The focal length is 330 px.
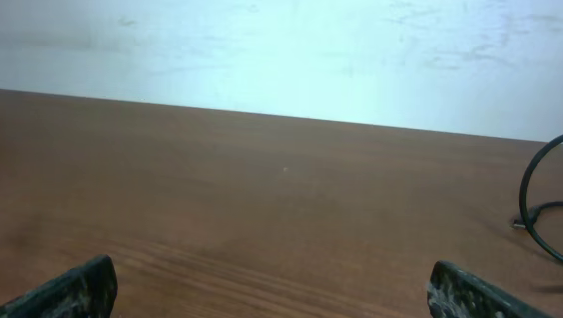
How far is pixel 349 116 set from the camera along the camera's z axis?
0.619 metres

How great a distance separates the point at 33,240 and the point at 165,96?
42.8cm

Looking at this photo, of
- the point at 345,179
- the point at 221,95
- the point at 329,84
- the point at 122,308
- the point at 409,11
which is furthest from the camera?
the point at 221,95

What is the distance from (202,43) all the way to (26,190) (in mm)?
386

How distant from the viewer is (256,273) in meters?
0.310

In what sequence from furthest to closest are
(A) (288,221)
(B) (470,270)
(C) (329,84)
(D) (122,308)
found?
(C) (329,84) → (A) (288,221) → (B) (470,270) → (D) (122,308)

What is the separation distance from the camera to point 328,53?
1.881 feet

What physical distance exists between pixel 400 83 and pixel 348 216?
0.298 m

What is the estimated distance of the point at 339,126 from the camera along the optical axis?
23.98 inches

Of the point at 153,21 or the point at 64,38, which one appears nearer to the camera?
the point at 153,21

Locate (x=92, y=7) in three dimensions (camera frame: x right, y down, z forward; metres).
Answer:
(-0.391, -0.313, 0.658)

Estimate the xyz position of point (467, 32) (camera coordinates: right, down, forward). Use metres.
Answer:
(0.287, -0.194, 0.501)

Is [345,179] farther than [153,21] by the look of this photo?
No

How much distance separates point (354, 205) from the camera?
402 mm

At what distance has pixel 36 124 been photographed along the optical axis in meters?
0.634

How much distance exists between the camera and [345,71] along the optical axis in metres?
0.580

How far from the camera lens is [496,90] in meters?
0.529

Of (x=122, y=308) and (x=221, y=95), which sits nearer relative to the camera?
(x=122, y=308)

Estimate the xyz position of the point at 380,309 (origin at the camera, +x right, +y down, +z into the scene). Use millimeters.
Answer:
(85, 128, 276)

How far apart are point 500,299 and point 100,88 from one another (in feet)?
2.798

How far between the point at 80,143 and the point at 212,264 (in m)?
0.391

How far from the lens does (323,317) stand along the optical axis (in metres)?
0.270

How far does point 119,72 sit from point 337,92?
48.5 cm
